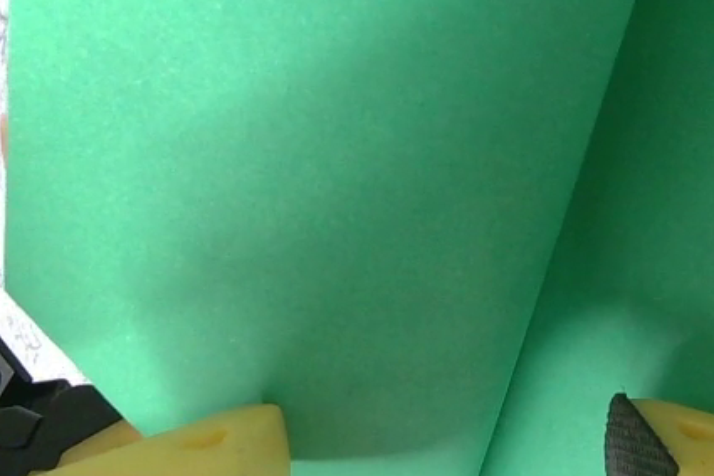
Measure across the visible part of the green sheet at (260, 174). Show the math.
Real span ≈ 6.8 cm
Endpoints: (9, 170), (573, 181)
Apparent span = √((573 − 9)² + (181 − 170)²) = 564 px
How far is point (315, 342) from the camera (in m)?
0.089
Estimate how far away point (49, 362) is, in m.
0.408
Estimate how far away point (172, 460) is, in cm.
7.2
